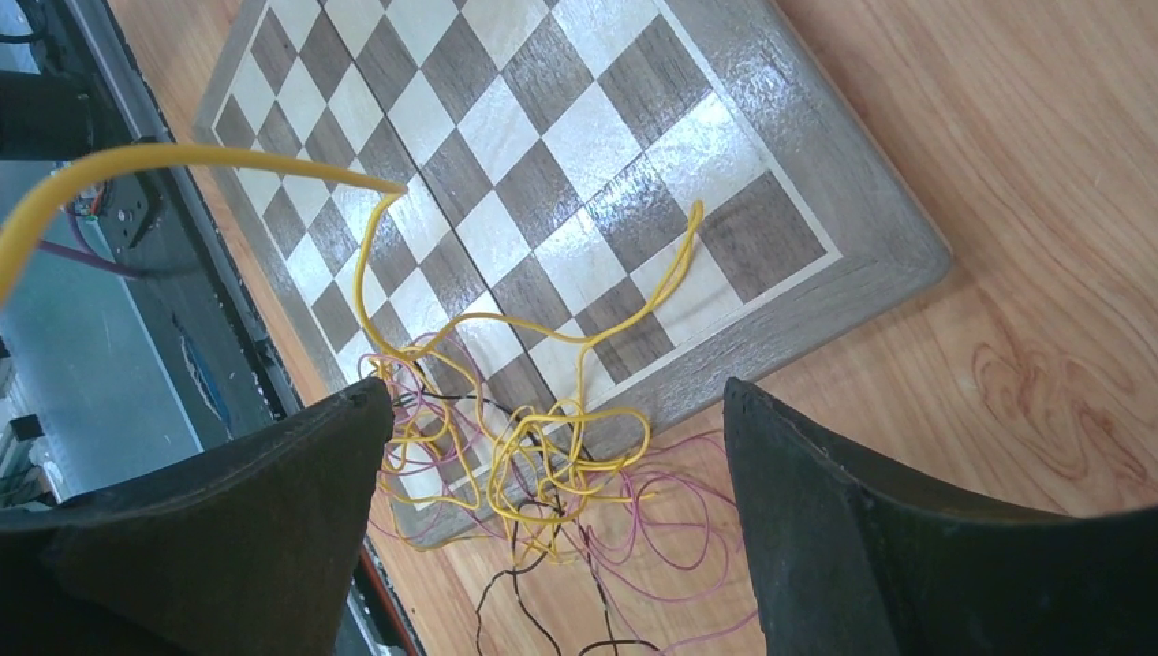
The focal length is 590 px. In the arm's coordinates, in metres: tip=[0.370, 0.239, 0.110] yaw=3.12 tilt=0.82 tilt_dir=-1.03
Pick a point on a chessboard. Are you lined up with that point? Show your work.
Chessboard: pixel (560, 115)
Where the gripper would land if lowered straight down: (658, 338)
Error right in the image ≈ -0.040 m
Error up in the image ≈ 0.078 m
Image right, in the arm's axes = (cos(yaw), sin(yaw)) = (cos(3.12), sin(3.12)) = (-1.000, 0.022)
Image up, in the arm's axes = (-sin(yaw), cos(yaw)) = (-0.022, -1.000)
Move = error right · image right + error up · image up = -0.040 · (-1.000, 0.022) + 0.078 · (-0.022, -1.000) = (0.038, -0.079) m
New position = tip + move = (0.370, 0.239) + (0.038, -0.079) = (0.408, 0.160) m
Distance to move = √(0.038² + (-0.079)²) = 0.088 m
Lined up (within 0.02 m)? 0.088 ≥ 0.02, so no
